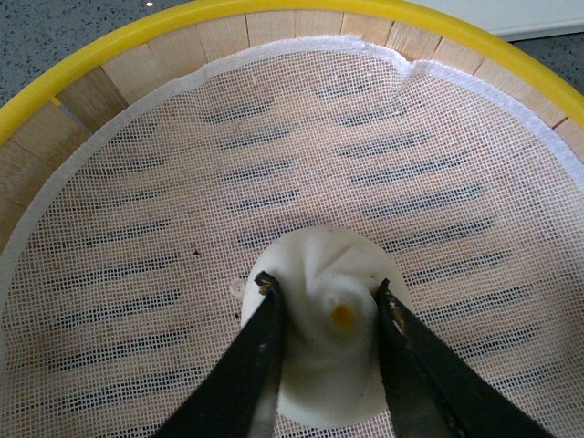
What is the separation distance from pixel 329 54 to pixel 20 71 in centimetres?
16.5

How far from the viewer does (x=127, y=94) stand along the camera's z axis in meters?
0.129

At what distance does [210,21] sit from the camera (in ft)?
0.401

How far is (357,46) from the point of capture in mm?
136

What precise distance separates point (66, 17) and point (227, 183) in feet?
0.504

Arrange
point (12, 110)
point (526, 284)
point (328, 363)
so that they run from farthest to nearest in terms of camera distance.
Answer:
point (526, 284) → point (12, 110) → point (328, 363)

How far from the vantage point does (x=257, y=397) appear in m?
0.063

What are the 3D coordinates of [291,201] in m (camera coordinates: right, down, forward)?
(0.000, -0.009, 0.139)

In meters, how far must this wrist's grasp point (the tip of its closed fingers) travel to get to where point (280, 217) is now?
0.045

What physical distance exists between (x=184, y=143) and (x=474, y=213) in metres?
0.114

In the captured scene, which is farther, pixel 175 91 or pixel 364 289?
pixel 175 91

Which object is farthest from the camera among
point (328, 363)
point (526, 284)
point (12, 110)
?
point (526, 284)

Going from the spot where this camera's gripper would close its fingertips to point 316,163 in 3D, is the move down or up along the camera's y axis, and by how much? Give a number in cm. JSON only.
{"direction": "up", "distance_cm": 4.5}

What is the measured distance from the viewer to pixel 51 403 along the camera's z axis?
114 mm

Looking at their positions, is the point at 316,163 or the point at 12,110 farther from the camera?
the point at 316,163

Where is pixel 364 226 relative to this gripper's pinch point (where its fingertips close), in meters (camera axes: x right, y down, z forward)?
(0.018, -0.021, 0.034)

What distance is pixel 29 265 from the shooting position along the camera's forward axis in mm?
121

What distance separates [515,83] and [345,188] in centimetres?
6.7

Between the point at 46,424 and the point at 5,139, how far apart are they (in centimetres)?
8.8

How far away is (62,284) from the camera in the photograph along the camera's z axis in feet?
0.412

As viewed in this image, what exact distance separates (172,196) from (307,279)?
0.237 feet

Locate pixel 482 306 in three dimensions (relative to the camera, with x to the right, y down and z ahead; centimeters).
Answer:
(6.7, 2.9, 12.7)

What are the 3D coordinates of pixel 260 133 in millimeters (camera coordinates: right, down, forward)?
(-13, -36, 145)

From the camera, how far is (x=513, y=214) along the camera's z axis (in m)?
0.134

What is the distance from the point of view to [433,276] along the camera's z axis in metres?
0.131

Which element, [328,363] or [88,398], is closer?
[328,363]

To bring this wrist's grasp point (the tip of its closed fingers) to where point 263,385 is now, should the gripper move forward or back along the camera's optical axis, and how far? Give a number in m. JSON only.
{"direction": "back", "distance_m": 0.035}
